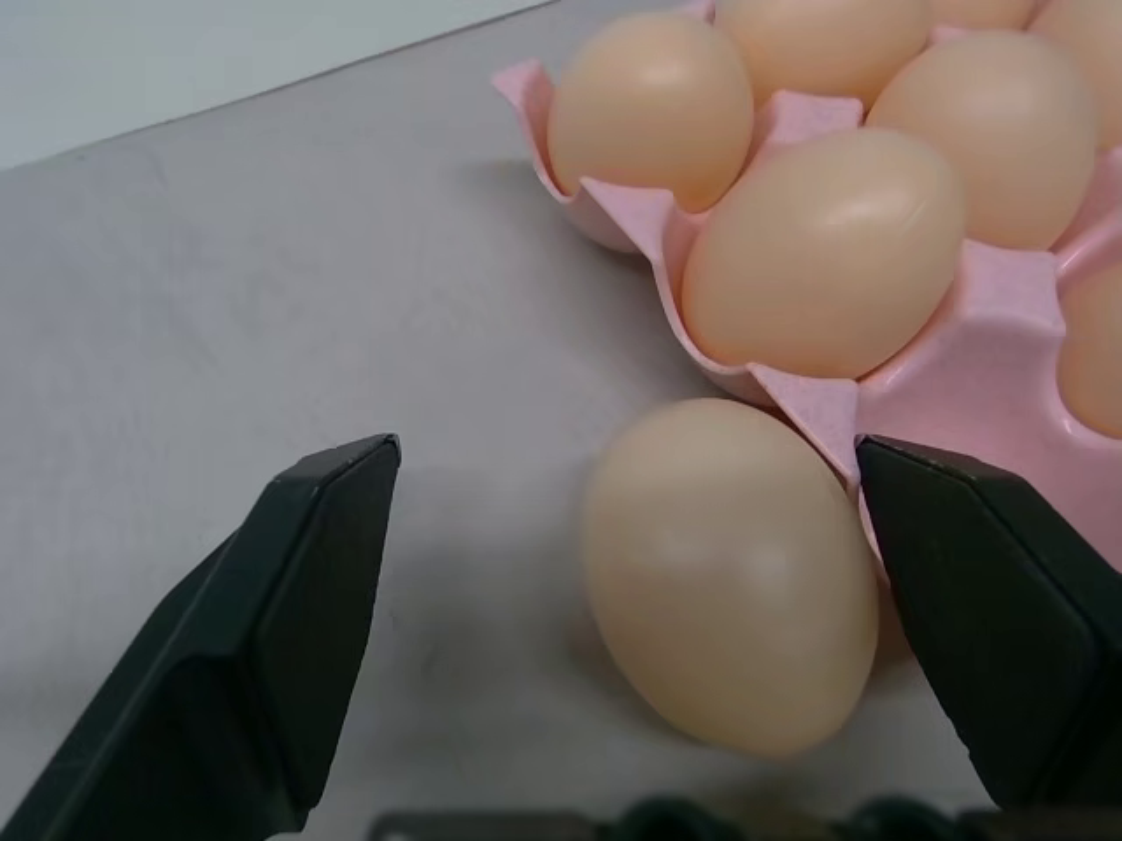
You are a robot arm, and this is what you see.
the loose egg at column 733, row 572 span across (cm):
3.7
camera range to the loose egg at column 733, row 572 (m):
0.081
